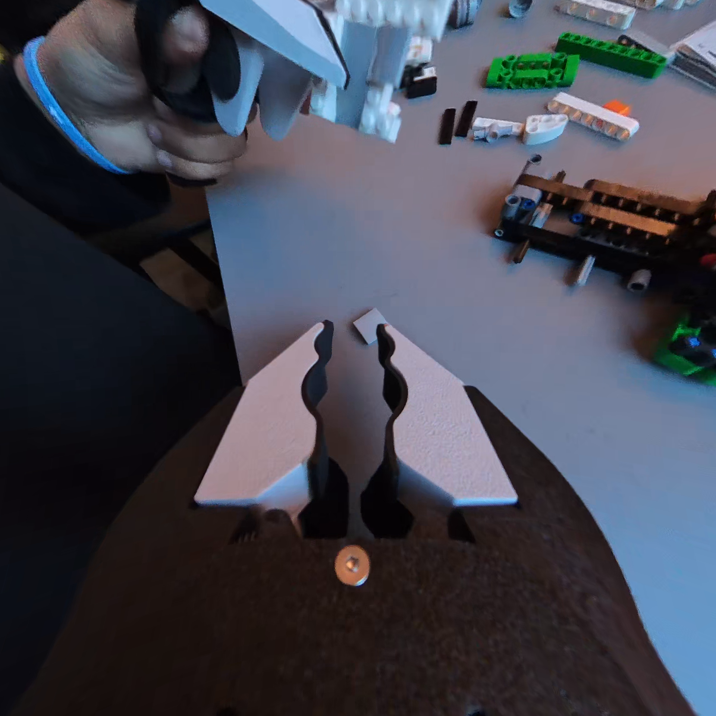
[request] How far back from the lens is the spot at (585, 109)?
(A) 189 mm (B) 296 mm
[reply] (A)
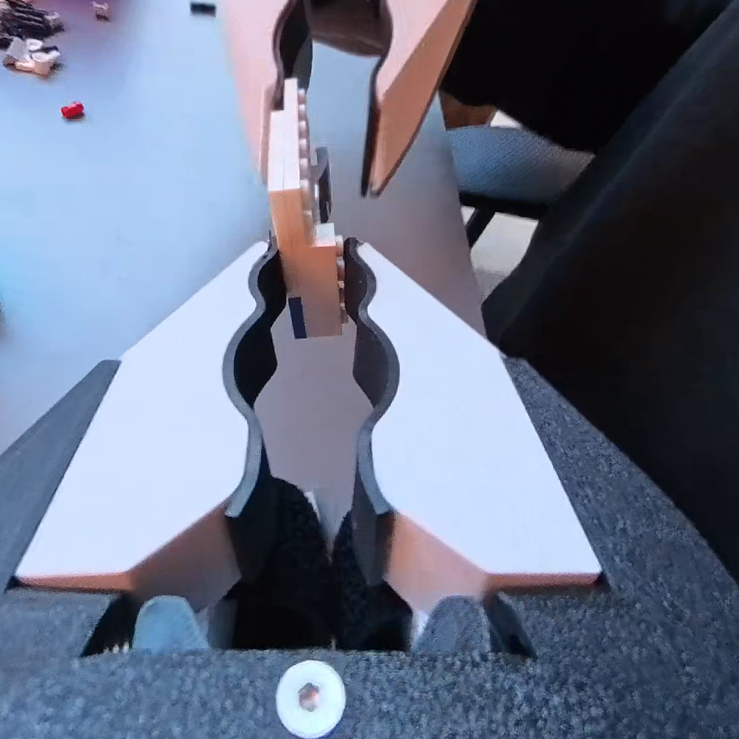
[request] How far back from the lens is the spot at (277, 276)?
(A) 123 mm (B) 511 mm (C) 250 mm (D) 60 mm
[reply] (A)
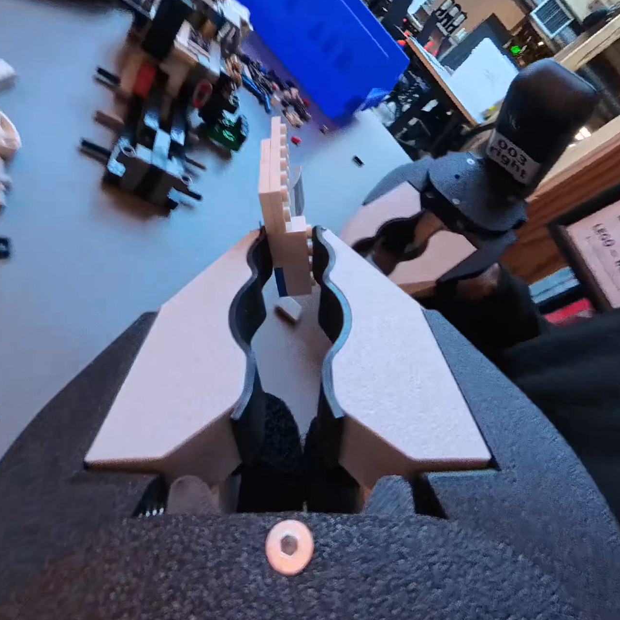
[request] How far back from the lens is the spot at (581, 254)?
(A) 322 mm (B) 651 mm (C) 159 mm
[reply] (B)
